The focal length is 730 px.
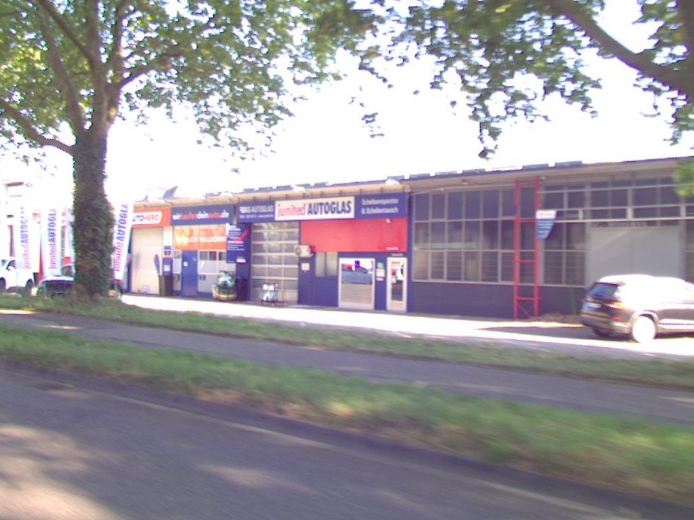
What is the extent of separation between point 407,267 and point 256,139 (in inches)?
407

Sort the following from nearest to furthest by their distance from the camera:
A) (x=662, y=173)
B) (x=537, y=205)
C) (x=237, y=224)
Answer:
(x=662, y=173)
(x=537, y=205)
(x=237, y=224)

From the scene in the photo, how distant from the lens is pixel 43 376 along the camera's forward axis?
9984 millimetres

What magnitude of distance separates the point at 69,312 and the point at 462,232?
14476 mm

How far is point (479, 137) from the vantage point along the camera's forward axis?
1669 centimetres

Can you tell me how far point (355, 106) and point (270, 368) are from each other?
4608mm

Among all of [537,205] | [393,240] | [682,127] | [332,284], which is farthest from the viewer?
[332,284]

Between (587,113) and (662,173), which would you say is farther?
(662,173)

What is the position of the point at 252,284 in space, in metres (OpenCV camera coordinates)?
(-4.69, 1.17, 36.30)

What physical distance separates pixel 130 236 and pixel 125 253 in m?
0.60

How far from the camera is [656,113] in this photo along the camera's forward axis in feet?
47.5

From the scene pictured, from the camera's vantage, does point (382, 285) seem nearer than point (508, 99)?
No

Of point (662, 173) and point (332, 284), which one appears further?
point (332, 284)

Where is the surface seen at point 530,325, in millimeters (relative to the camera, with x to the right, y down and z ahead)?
(6574, 2281, 26180)

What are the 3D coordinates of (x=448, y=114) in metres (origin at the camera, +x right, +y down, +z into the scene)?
(2.21, -3.09, 15.89)

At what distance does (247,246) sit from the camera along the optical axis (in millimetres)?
36389

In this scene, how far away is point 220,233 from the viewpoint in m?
37.5

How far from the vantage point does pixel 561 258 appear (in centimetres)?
2532

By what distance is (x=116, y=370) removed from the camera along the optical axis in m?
9.59

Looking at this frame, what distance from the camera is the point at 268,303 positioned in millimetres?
35445

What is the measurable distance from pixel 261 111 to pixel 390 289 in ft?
38.8

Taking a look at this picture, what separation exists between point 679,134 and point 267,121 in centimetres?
1113

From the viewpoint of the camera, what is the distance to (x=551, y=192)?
2574 cm
